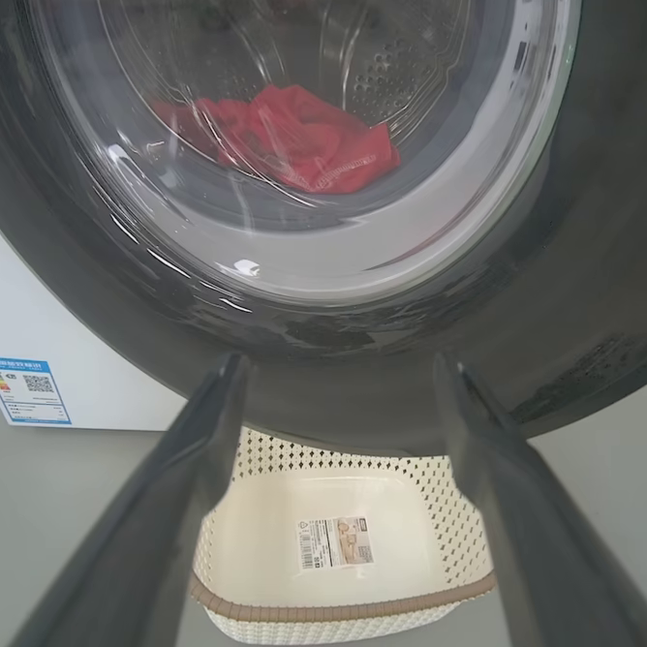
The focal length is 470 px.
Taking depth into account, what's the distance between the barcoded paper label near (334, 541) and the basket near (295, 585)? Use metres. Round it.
0.06 metres
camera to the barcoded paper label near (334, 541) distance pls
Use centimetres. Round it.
53 centimetres
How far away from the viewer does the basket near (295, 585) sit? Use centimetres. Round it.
49 centimetres
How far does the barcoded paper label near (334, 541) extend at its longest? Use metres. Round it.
0.08 metres
